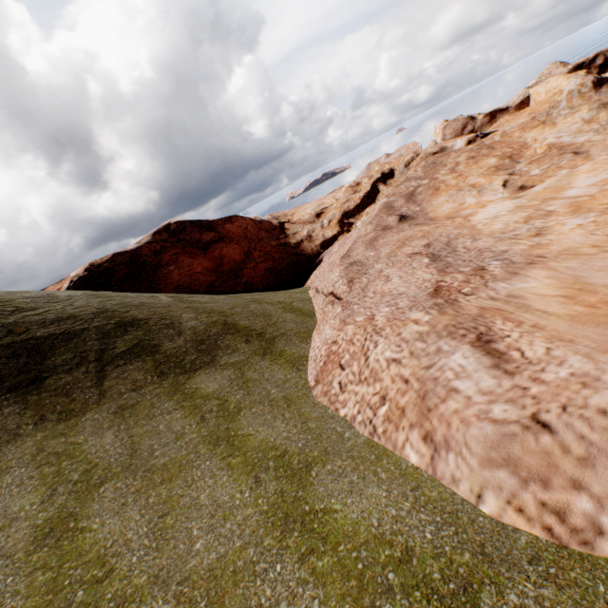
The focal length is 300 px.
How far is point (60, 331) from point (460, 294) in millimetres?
13719

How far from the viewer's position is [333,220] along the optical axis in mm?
35781

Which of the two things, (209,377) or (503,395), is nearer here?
(503,395)

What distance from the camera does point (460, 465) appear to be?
443cm

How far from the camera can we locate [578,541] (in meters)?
3.36

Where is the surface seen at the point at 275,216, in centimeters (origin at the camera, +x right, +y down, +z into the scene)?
(-489, -1482, 5128)

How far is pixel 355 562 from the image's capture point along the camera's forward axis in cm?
375

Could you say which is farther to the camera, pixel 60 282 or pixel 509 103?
pixel 509 103

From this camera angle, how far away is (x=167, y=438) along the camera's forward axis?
746 cm

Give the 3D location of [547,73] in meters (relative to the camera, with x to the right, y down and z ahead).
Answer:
(43.56, -41.18, 54.34)

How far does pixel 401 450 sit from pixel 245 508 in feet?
9.25

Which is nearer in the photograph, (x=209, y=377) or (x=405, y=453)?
(x=405, y=453)

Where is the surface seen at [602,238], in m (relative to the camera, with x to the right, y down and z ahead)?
(7.90, -1.72, 8.04)

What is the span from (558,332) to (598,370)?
4.39 ft

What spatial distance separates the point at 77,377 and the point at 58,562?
6.20 m

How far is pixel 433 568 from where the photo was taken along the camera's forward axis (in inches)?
135

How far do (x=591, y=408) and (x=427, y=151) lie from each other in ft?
120

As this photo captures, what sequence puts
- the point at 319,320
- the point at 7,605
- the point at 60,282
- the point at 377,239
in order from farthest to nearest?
the point at 60,282 → the point at 377,239 → the point at 319,320 → the point at 7,605

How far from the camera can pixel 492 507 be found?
154 inches

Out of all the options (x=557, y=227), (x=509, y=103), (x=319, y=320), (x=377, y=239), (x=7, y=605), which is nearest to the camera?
(x=7, y=605)

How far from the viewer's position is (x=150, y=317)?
13.1 meters

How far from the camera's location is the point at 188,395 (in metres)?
9.06

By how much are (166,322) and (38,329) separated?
442cm
